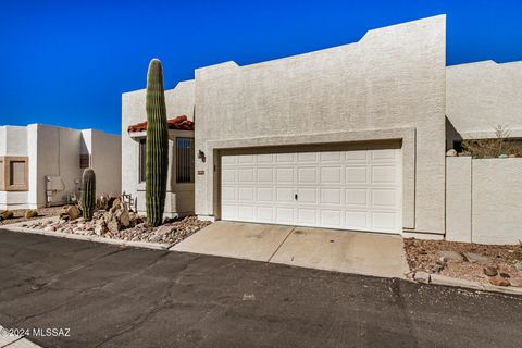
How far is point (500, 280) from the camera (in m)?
4.391
